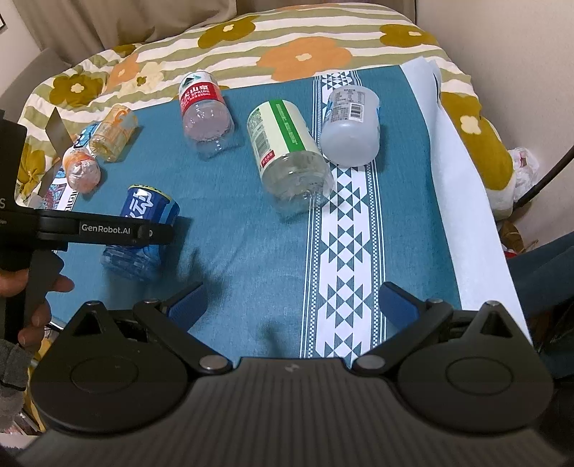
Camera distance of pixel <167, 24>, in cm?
The depth is 105.7 cm.

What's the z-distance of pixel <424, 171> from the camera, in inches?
Somewhere near 10.1 in.

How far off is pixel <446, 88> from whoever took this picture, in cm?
Looks like 47.2 cm.

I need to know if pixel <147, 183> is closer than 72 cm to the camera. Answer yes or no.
Yes.

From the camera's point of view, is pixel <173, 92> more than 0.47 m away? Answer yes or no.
Yes.

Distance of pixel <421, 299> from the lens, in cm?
Looks like 20.2 cm.

